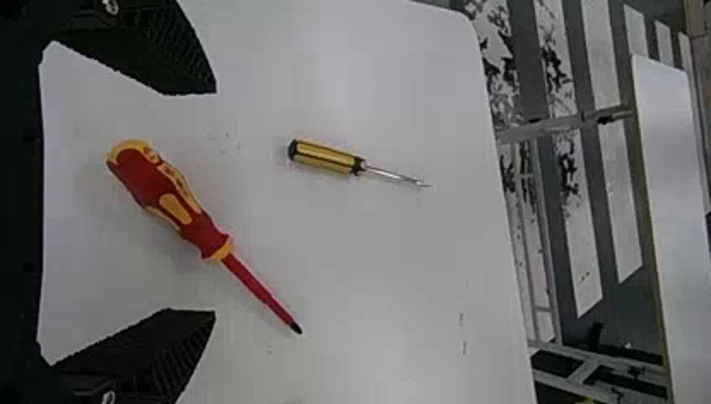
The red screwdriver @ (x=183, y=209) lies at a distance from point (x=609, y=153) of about 3235mm.
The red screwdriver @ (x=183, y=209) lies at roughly 248mm from the camera.
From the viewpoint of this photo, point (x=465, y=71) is 496mm away.
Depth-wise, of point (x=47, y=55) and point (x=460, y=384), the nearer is point (x=47, y=55).
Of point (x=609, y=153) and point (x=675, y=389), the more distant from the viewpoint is point (x=609, y=153).
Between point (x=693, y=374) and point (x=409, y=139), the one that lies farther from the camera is point (x=693, y=374).
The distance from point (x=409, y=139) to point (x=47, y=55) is 321mm.
